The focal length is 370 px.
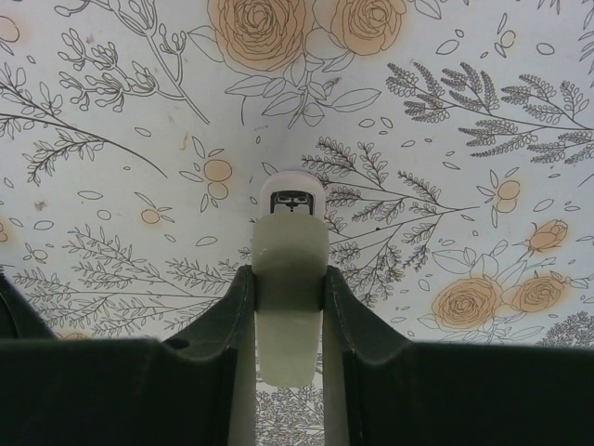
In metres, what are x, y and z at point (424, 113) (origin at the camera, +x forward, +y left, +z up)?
(0.156, -0.055, 0.049)

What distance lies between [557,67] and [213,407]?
0.583 feet

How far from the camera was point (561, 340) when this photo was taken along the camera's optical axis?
227mm

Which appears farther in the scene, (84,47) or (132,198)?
(132,198)

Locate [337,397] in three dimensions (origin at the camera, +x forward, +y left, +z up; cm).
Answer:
(7.0, -0.8, -3.3)

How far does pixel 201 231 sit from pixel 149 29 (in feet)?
0.296

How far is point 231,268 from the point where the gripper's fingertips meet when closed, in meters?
0.056

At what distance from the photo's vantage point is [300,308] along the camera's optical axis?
136mm

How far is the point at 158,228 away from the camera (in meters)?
0.181

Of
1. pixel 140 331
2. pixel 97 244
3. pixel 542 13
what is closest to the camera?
pixel 542 13

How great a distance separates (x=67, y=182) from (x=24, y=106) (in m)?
0.035

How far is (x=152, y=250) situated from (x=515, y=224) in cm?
18.6

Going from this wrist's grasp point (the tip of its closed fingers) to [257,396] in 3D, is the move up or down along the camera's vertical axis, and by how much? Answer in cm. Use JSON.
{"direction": "down", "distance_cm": 2.5}

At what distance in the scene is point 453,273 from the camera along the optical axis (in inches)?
7.84

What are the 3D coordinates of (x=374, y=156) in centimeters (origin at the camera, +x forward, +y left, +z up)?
(16.5, -3.5, 3.2)

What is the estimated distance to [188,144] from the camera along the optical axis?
0.161 meters

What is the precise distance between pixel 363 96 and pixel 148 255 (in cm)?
13.1

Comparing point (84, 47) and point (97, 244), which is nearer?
point (84, 47)

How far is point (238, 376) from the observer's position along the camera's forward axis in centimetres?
6.7

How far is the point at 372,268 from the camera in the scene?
0.643 feet

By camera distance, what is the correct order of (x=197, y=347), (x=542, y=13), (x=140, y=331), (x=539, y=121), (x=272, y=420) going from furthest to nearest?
(x=272, y=420) → (x=140, y=331) → (x=539, y=121) → (x=542, y=13) → (x=197, y=347)

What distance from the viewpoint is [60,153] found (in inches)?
6.35

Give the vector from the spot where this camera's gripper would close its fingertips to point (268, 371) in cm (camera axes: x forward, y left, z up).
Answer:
(0.8, 1.1, -4.3)

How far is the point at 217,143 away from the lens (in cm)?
16.1

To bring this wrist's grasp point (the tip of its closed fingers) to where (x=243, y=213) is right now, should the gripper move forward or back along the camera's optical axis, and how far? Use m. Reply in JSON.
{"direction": "forward", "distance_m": 0.029}

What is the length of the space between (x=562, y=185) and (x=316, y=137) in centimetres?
12.2

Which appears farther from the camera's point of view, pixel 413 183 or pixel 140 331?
pixel 140 331
